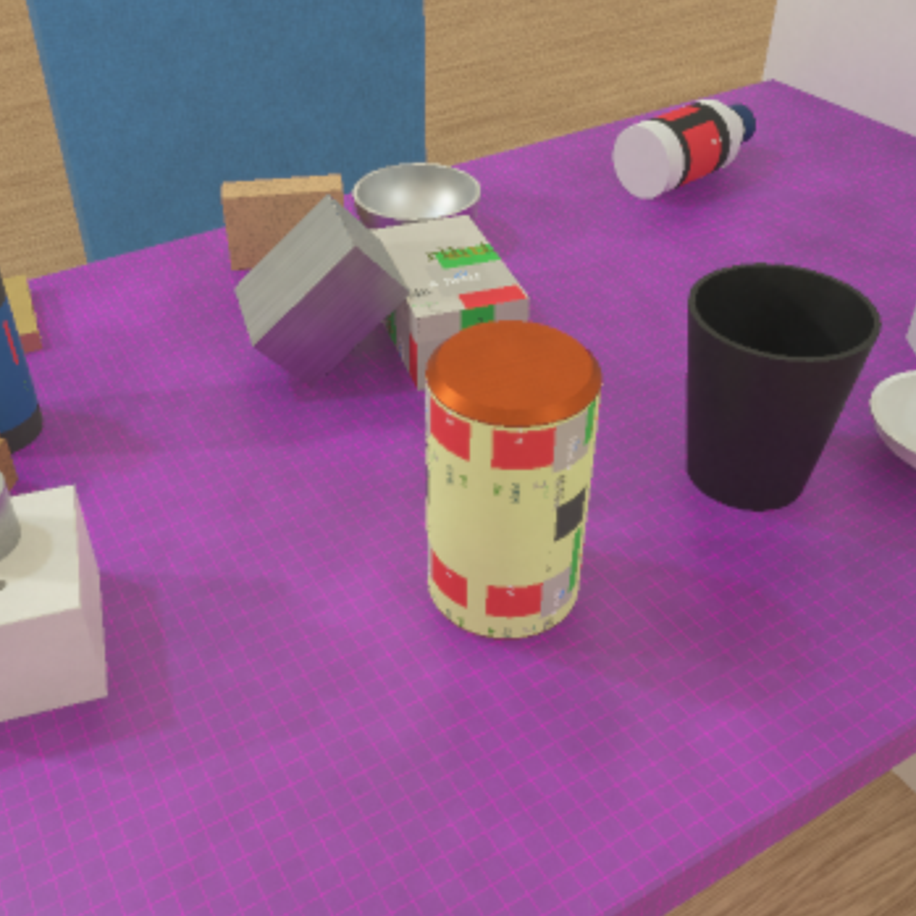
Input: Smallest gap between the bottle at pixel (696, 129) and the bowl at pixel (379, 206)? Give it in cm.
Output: 12.4 centimeters.
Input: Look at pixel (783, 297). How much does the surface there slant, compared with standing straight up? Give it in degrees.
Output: 8 deg.
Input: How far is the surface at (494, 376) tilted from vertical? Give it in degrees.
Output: 90 deg.
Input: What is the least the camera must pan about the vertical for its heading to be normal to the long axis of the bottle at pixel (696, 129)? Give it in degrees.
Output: 40 deg.
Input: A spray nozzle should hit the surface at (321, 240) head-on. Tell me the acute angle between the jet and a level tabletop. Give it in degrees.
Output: 49 deg.
